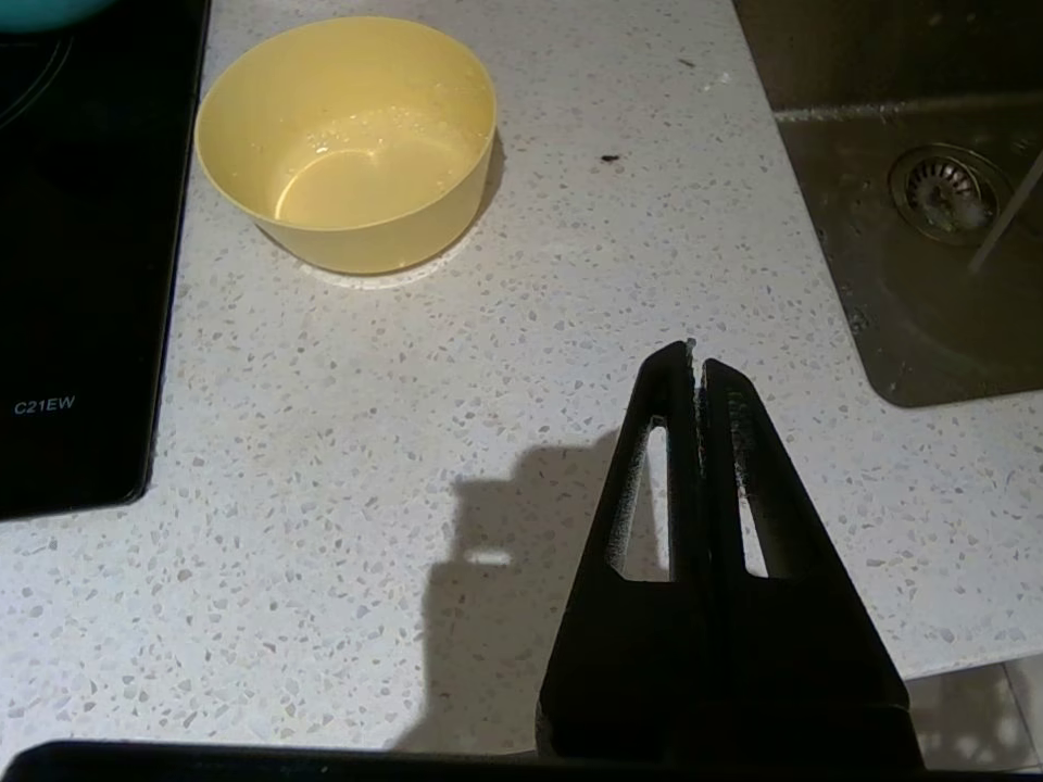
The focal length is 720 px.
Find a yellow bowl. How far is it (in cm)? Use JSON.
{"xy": [348, 141], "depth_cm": 34.8}
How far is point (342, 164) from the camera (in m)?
0.346
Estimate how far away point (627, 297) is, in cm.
32.0
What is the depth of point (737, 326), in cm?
32.0
